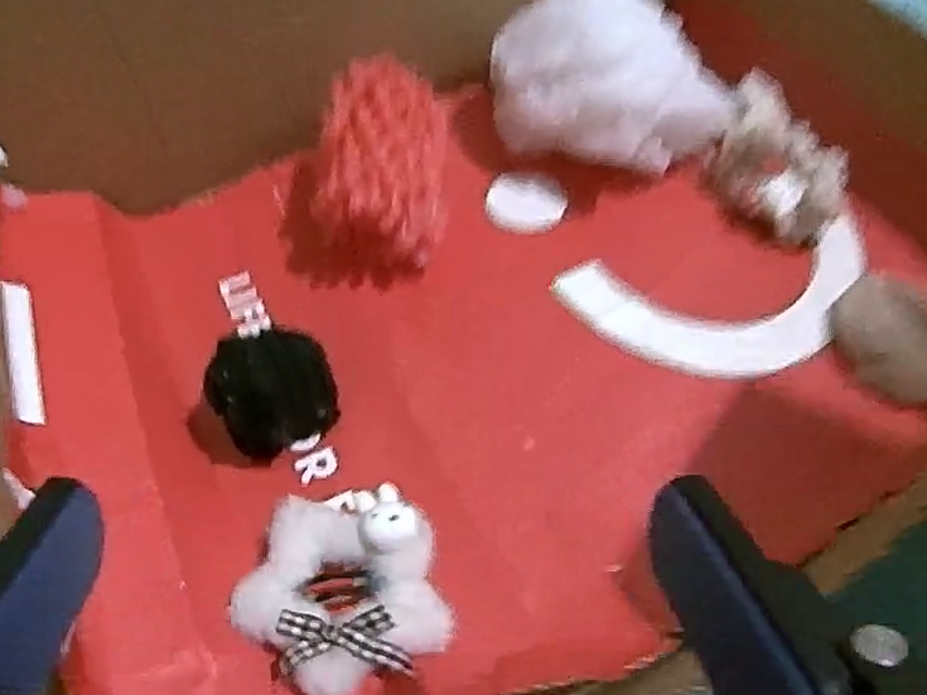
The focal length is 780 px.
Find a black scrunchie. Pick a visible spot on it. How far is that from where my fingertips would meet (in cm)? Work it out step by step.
Where the fingertips would meet: pixel (373, 478), depth ≈ 13.1 cm
Black scrunchie: pixel (273, 399), depth ≈ 22.5 cm
Forward = object depth - fingertip depth = 22.5 - 13.1 = 9.4 cm
Right of the fingertips ≈ -3.0 cm
Down from the fingertips ≈ 0.1 cm
Total distance = √(forward² + right² + down²) = √(9.4² + (-3.0)² + 0.1²) = 9.9 cm
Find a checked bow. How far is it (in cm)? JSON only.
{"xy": [346, 637], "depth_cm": 18.6}
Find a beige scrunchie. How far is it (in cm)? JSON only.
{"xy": [777, 159], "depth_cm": 26.3}
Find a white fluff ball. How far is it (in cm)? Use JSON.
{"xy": [594, 83], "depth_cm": 27.3}
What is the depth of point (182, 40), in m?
0.279
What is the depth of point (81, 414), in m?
0.230
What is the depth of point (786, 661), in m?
0.067
